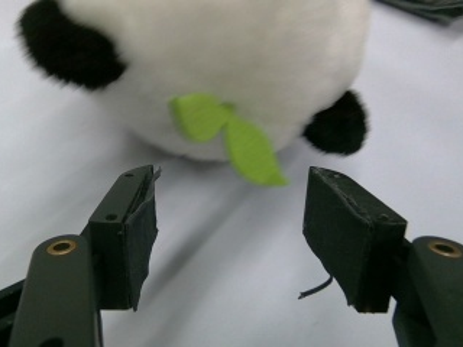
Any idea how wide the green leaf at (203, 114) is (cm)?
=> 2.0
